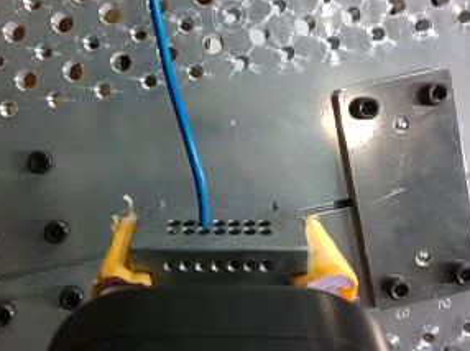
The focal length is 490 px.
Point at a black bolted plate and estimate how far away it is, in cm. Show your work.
Location: (408, 187)
Opposite edges: (390, 77), (425, 301)
Size in the image = √((425 - 390)² + (301 - 77)²) = 227 px
True size ≈ 10.1 cm
Distance = focal length · true size / size in the image = 490 · 10.1 / 227 = 21.8 cm
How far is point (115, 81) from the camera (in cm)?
21.0
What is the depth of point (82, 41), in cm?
20.7
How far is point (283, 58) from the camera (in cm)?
21.4
